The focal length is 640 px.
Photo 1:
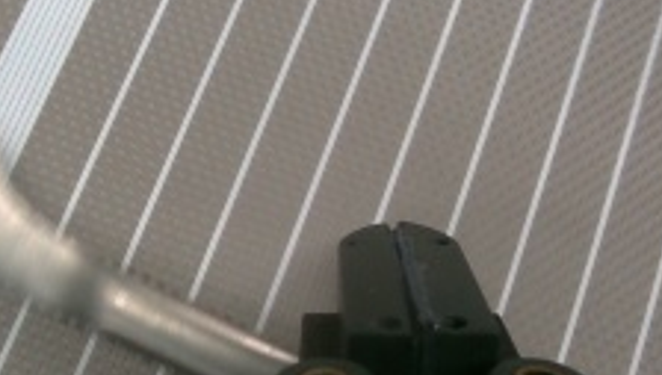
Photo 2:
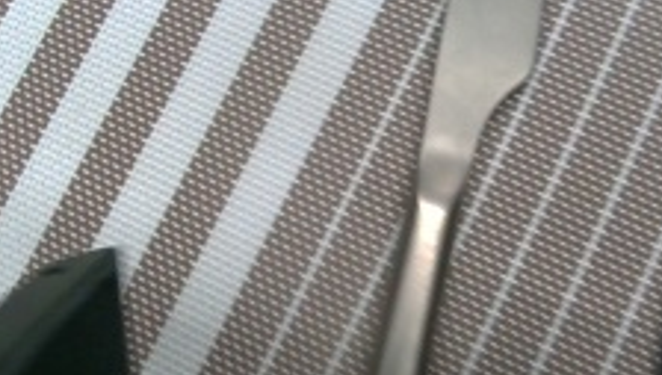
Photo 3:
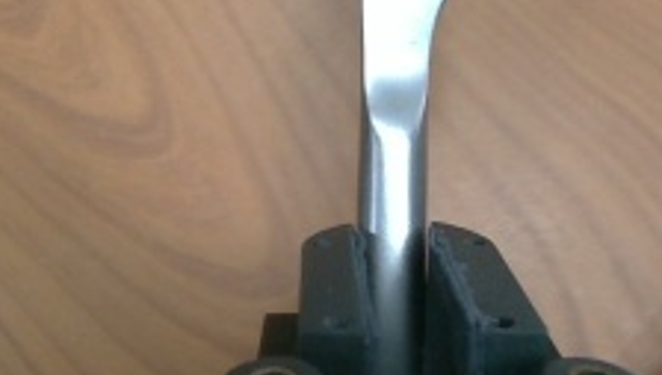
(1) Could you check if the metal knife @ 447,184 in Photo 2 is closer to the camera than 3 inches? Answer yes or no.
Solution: no
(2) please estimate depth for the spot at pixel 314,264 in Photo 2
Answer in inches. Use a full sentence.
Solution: The range from the camera to the spot at pixel 314,264 in Photo 2 is 5.4 inches.
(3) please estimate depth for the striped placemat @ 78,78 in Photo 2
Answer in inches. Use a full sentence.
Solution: Looking through the camera, the striped placemat @ 78,78 in Photo 2 is about 5.8 inches away.
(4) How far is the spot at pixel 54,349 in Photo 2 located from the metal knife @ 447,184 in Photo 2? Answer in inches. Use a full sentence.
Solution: The vector from the spot at pixel 54,349 in Photo 2 to the metal knife @ 447,184 in Photo 2 has a length of 3.5 inches.
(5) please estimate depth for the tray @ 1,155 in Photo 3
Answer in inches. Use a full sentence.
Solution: From where the picture was taken, the tray @ 1,155 in Photo 3 is about 6.3 inches away.
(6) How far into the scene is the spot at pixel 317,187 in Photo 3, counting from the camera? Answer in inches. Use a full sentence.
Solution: The distance from the camera to the spot at pixel 317,187 in Photo 3 is 6.0 inches.
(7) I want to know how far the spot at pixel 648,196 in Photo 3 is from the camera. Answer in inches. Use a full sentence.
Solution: The distance between the lens and the spot at pixel 648,196 in Photo 3 is 5.8 inches.
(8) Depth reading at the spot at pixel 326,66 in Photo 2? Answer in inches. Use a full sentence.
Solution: From the lens, the spot at pixel 326,66 in Photo 2 is about 5.7 inches away.
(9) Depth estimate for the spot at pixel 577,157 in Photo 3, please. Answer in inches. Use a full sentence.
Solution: The distance from the camera to the spot at pixel 577,157 in Photo 3 comes out to 5.9 inches.
